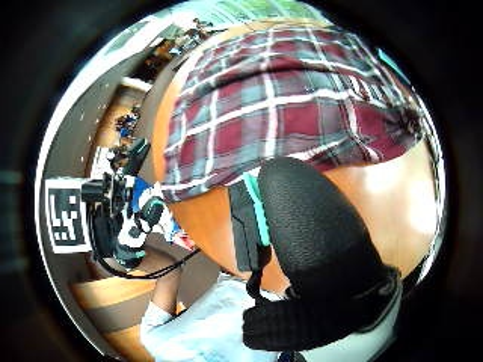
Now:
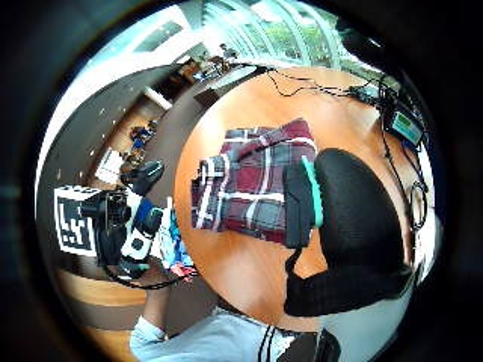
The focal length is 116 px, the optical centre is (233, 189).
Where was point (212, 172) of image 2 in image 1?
moved
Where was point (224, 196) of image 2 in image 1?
moved
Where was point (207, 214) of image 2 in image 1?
moved
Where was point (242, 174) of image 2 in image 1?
moved
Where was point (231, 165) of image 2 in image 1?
moved
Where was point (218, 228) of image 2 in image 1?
moved
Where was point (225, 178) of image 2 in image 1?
moved
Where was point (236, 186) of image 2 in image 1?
moved
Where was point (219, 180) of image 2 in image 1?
moved
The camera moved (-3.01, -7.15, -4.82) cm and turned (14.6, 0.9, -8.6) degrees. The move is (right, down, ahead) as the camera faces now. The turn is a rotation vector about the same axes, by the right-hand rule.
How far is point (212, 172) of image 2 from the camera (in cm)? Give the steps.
In image 1: it moved, so can't triangulate
Estimated depth ≈ 25.5 cm
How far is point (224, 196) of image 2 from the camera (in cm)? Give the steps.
In image 1: it moved, so can't triangulate
Estimated depth ≈ 24.2 cm
